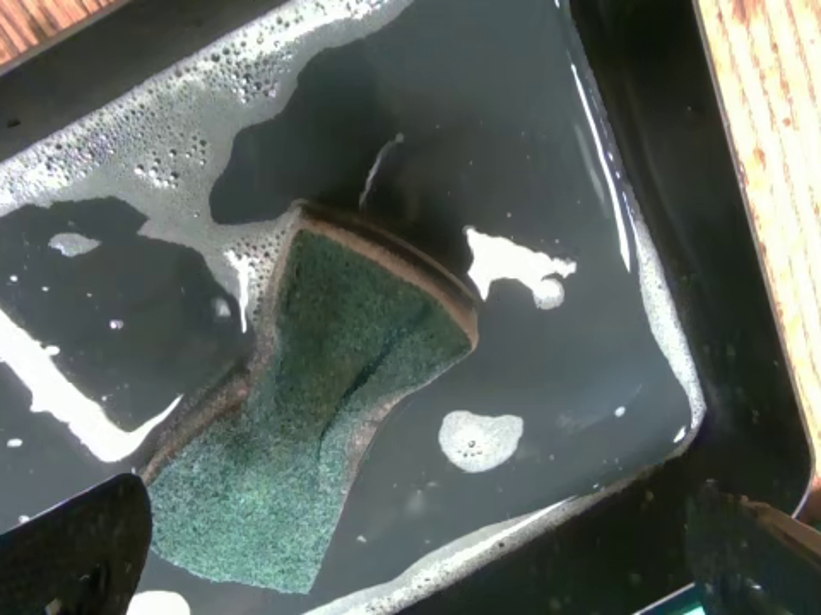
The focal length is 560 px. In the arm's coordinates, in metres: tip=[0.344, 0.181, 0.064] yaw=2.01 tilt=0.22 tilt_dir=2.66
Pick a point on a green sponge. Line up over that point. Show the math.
Green sponge: at (370, 327)
Spot straight below the gripper: (384, 394)
Offset right in the picture ≈ -0.003 m
Offset up in the picture ≈ 0.017 m
Picture right, in the arm's axes = (cos(yaw), sin(yaw)) = (cos(2.01), sin(2.01)) = (-0.425, 0.905)
Picture up, in the arm's axes = (-sin(yaw), cos(yaw)) = (-0.905, -0.425)
Move = offset right * picture right + offset up * picture up = -0.003 * (-0.425, 0.905) + 0.017 * (-0.905, -0.425) = (-0.014, -0.010) m
New position = tip + move = (0.344, 0.181) + (-0.014, -0.010) = (0.330, 0.171) m
Length of the move = sqrt((-0.014)^2 + (-0.010)^2) = 0.017 m
Already lined up (within 0.02 m)? 0.017 < 0.02, so yes
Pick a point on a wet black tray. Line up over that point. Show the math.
Wet black tray: at (601, 566)
Spot straight below the gripper: (384, 394)
Offset right in the picture ≈ 0.066 m
Offset up in the picture ≈ -0.064 m
Picture right, in the arm's axes = (cos(yaw), sin(yaw)) = (cos(2.01), sin(2.01)) = (-0.425, 0.905)
Picture up, in the arm's axes = (-sin(yaw), cos(yaw)) = (-0.905, -0.425)
Move = offset right * picture right + offset up * picture up = 0.066 * (-0.425, 0.905) + (-0.064) * (-0.905, -0.425) = (0.030, 0.087) m
New position = tip + move = (0.344, 0.181) + (0.030, 0.087) = (0.374, 0.268) m
Length of the move = sqrt(0.030^2 + 0.087^2) = 0.092 m
Already lined up (within 0.02 m)? 0.092 >= 0.02, so no
